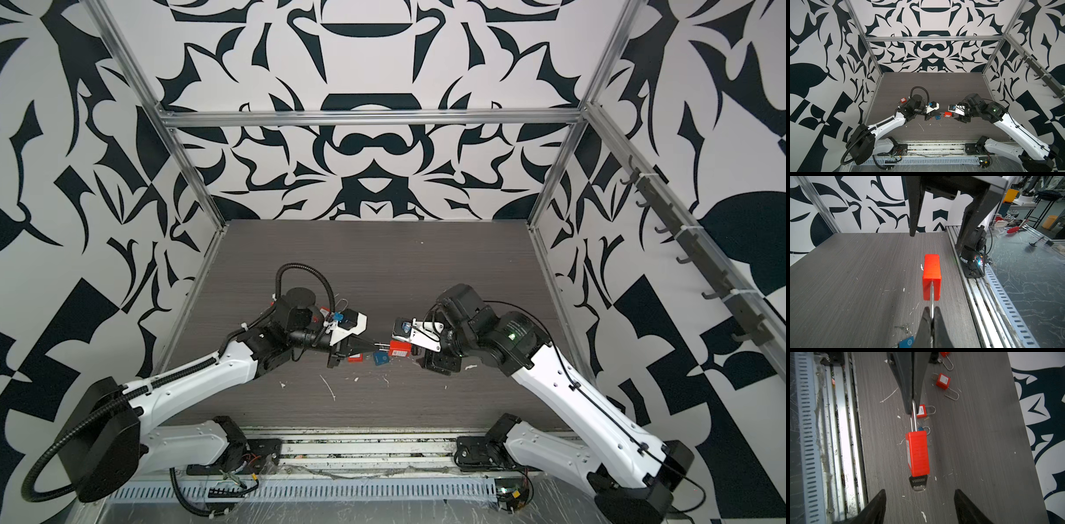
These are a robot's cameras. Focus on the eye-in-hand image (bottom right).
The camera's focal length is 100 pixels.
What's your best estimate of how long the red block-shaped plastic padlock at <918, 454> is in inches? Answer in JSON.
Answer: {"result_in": 1.8}
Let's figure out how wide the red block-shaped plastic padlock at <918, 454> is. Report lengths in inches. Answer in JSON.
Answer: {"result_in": 0.8}
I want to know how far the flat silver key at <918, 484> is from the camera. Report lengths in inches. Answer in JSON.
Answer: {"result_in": 4.3}
